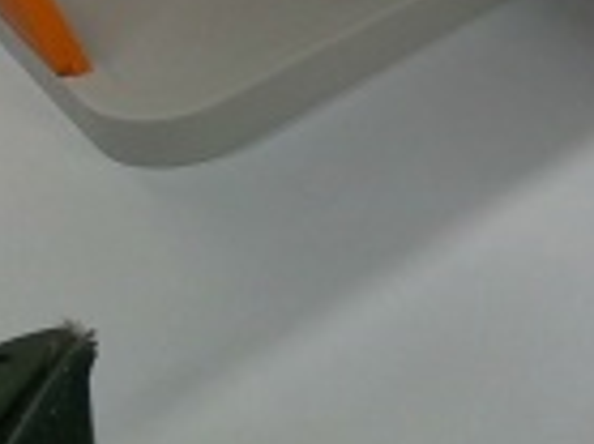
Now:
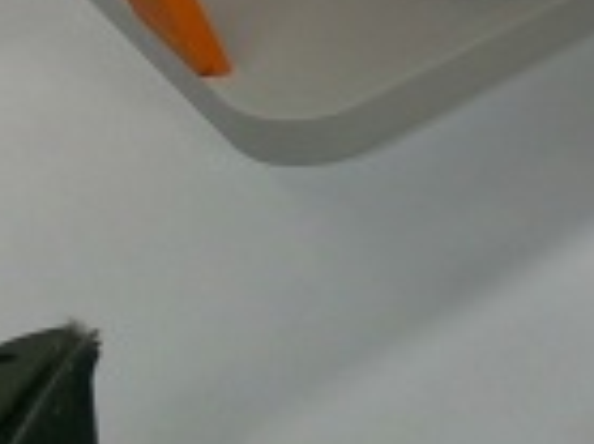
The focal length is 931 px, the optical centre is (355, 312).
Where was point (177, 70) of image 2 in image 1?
[39, 70]
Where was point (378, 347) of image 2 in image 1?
[234, 358]
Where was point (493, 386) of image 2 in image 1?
[350, 395]
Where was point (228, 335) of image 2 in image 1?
hidden
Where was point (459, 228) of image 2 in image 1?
[324, 228]
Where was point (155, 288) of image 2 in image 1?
[8, 301]
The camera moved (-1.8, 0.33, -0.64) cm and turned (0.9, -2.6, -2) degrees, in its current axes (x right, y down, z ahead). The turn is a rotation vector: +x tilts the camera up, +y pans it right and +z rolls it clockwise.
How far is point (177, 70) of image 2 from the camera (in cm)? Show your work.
In image 1: (39, 70)
Lens distortion: small
Without the rotation = (39, 70) rotated by (-0.9, 2.6, 2) degrees = (95, 79)
Disparity in x = 95 - 177 = -82 px
Pixels from centre = 95 - 355 = -260 px
Depth = (focal length × move right - pixels from centre × move ahead) / disparity = (931 × (-1.8) - (-260) × (-0.64)) / (-82) = (-1675.8 - 166.4) / (-82) = -1842.2 / (-82) = 22.5 cm
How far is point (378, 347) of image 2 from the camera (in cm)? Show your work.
In image 1: (234, 358)
Lens distortion: small
Without the rotation = (234, 358) rotated by (-0.9, 2.6, 2) degrees = (275, 369)
Disparity in x = 275 - 378 = -103 px
Pixels from centre = 275 - 355 = -80 px
Depth = (focal length × move right - pixels from centre × move ahead) / disparity = (931 × (-1.8) - (-80) × (-0.64)) / (-103) = (-1675.8 - 51.2) / (-103) = -1727 / (-103) = 16.8 cm
